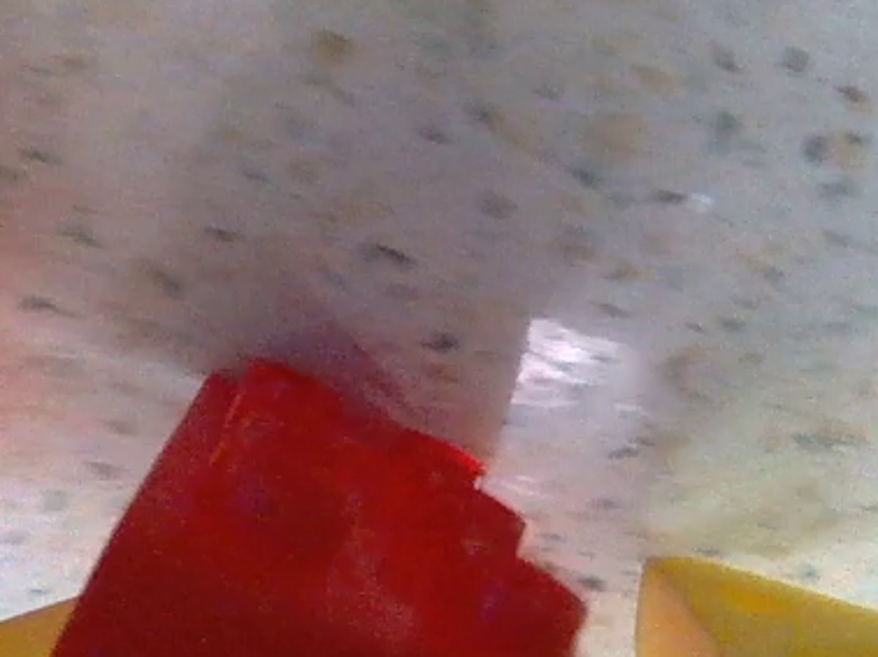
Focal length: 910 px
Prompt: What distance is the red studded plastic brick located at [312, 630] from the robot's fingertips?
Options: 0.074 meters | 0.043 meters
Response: 0.043 meters

